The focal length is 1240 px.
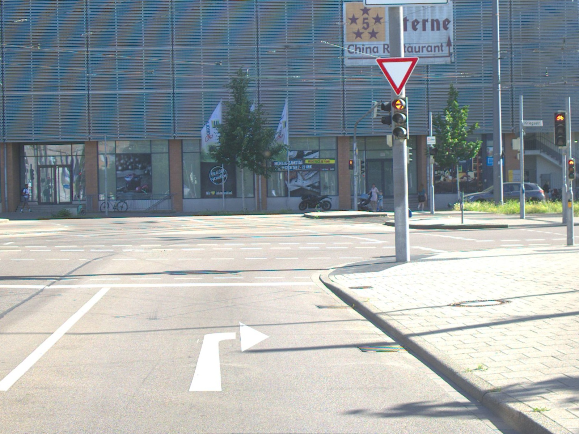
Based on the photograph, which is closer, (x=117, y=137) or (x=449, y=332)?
(x=449, y=332)

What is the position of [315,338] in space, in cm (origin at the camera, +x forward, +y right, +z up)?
(1316, 27, -128)

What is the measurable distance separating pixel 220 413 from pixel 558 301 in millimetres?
7586

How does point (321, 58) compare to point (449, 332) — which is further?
point (321, 58)

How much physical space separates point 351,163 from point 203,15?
13.2 meters

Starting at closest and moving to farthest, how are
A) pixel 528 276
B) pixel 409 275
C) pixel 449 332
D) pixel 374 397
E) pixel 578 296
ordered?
1. pixel 374 397
2. pixel 449 332
3. pixel 578 296
4. pixel 528 276
5. pixel 409 275

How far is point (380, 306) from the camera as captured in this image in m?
16.0

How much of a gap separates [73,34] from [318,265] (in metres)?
56.4

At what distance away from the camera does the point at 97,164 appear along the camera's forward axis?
3101 inches

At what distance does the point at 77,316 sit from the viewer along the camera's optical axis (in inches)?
601

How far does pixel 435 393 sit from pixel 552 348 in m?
2.10

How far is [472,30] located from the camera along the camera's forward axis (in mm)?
78440

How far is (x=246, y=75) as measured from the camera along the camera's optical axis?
3087 inches

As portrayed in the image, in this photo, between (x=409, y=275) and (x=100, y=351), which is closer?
(x=100, y=351)

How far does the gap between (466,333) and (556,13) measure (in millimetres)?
69793

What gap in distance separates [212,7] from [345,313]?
64.4 m

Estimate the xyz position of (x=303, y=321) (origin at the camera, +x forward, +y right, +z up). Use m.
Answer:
(14.83, 0.17, -1.24)

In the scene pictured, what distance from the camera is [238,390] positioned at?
9.80 meters

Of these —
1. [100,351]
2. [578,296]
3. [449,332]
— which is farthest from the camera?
[578,296]

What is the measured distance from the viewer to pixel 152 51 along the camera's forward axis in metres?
78.2

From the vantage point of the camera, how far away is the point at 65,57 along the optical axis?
78.2 metres

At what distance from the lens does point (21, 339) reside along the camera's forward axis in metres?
13.0

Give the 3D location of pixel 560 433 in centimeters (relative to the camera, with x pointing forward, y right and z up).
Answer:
(765, 167, -132)
